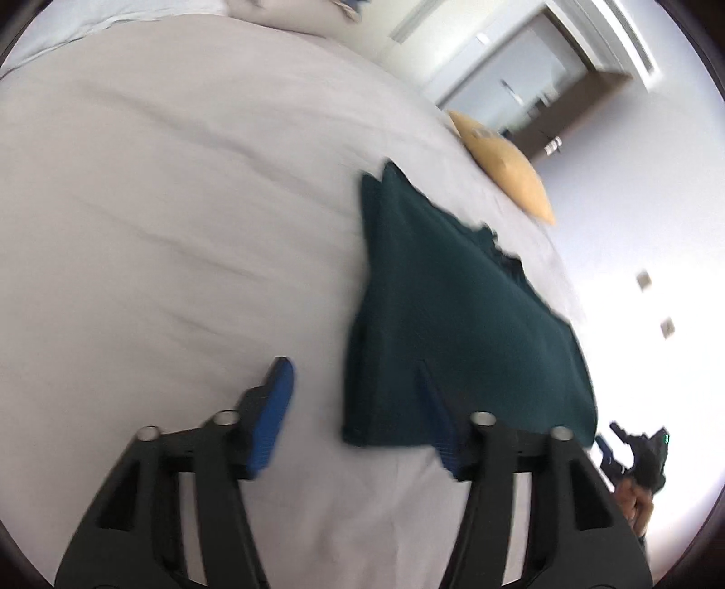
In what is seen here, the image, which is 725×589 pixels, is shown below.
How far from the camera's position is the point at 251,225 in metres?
0.156

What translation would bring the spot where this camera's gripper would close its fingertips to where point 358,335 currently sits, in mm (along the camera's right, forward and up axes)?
(3, 33, 10)

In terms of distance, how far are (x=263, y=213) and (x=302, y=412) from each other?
0.119m

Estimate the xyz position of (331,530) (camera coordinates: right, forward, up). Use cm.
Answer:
(-1.0, 9.6, -11.0)

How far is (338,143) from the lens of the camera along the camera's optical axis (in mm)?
267

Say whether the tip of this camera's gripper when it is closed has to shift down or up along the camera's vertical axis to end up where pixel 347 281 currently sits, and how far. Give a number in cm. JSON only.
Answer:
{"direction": "up", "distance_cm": 4.2}

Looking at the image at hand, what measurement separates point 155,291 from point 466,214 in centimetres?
40.8

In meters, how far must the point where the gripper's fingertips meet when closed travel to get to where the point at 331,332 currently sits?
0.029

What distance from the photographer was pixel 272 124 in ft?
0.717

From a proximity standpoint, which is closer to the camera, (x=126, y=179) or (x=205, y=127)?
(x=126, y=179)

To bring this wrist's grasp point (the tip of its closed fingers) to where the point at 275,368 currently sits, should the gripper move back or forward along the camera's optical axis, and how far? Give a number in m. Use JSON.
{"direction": "back", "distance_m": 0.025}

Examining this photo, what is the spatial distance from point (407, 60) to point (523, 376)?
6.617 ft

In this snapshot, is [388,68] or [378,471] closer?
[378,471]

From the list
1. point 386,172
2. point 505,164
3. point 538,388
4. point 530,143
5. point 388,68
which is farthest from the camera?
point 530,143

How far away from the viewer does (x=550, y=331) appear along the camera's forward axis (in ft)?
0.956

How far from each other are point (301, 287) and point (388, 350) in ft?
0.200

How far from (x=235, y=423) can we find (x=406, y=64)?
2.100m

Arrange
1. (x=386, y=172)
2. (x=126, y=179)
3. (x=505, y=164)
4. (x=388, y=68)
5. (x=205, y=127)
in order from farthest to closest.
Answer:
(x=388, y=68) > (x=505, y=164) > (x=386, y=172) > (x=205, y=127) > (x=126, y=179)

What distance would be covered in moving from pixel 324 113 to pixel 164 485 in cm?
36.7

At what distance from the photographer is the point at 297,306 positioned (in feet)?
0.488

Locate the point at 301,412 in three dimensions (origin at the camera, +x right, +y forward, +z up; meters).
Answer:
(-0.024, 0.121, -0.056)

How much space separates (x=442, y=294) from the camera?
0.204 m

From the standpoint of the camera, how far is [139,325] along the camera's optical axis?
9.5 centimetres

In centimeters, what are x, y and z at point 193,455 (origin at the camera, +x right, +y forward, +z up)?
(-4.6, 6.1, -4.6)

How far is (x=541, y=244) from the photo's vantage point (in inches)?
26.80

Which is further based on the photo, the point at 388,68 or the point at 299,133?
the point at 388,68

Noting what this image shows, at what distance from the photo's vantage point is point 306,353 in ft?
0.454
